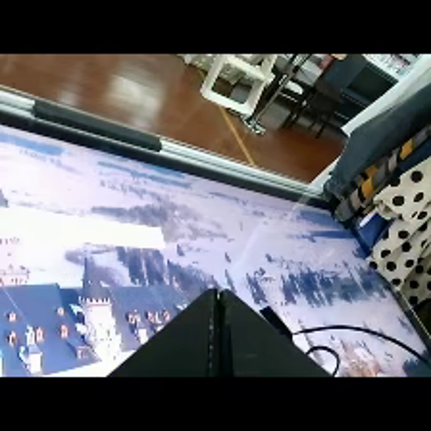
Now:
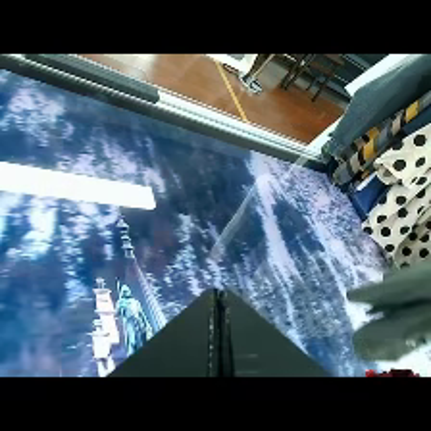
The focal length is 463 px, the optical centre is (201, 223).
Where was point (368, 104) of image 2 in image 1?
[365, 143]
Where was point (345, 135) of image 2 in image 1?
[344, 173]
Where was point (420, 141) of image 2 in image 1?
[416, 177]
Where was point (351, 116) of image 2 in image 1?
[349, 155]
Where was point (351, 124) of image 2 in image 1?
[349, 162]
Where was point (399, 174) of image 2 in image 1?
[398, 209]
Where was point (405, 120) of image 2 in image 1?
[401, 157]
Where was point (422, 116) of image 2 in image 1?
[417, 153]
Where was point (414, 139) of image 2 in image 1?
[411, 175]
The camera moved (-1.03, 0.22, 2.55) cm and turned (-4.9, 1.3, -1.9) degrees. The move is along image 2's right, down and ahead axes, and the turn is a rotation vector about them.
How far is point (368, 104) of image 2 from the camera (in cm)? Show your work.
Match in image 1: (365, 143)
Lens distortion: small
Without the rotation = (365, 143) rotated by (4.9, -1.3, 1.9) degrees = (359, 108)
Disparity in x = 359 - 368 = -9 px, too small to triangulate
Depth: about 106.1 cm
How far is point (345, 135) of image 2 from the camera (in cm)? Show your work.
Match in image 1: (344, 173)
Lens distortion: small
Without the rotation = (344, 173) rotated by (4.9, -1.3, 1.9) degrees = (337, 138)
Disparity in x = 337 - 345 = -8 px, too small to triangulate
Depth: about 112.3 cm
